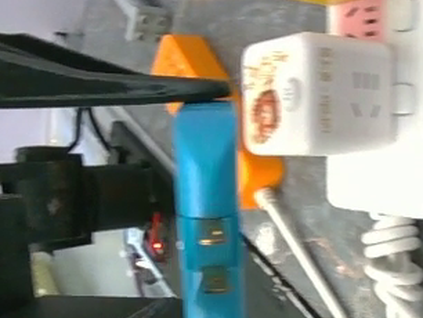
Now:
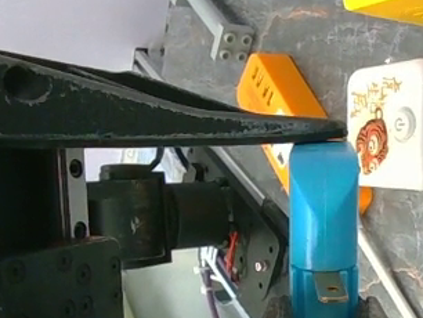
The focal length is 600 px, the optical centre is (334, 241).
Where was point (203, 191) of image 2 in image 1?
[124, 173]
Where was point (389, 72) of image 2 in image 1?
[278, 45]
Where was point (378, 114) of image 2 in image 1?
[270, 85]
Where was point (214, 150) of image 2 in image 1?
[134, 131]
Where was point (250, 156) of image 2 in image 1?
[170, 138]
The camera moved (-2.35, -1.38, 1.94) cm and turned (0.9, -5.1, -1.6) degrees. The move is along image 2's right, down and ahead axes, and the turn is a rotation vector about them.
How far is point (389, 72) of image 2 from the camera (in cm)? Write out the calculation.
Same point in image 1: (278, 45)
Lens distortion: small
Corrected for the turn = (278, 45) rotated by (-0.9, 5.1, 1.6) degrees = (337, 55)
Disparity in x = 337 - 389 = -52 px
Pixels from centre = 337 - 334 = 3 px
Depth = (focal length * move right - pixels from centre * move ahead) / disparity = (600 * (-2.35) - 3 * 1.94) / (-52) = (-1410 - 5.82) / (-52) = -1415.82 / (-52) = 27.2 cm
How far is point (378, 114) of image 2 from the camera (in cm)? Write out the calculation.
Same point in image 1: (270, 85)
Lens distortion: small
Corrected for the turn = (270, 85) rotated by (-0.9, 5.1, 1.6) degrees = (328, 95)
Disparity in x = 328 - 378 = -50 px
Pixels from centre = 328 - 334 = -6 px
Depth = (focal length * move right - pixels from centre * move ahead) / disparity = (600 * (-2.35) - (-6) * 1.94) / (-50) = (-1410 - (-11.64)) / (-50) = -1398.36 / (-50) = 28.0 cm
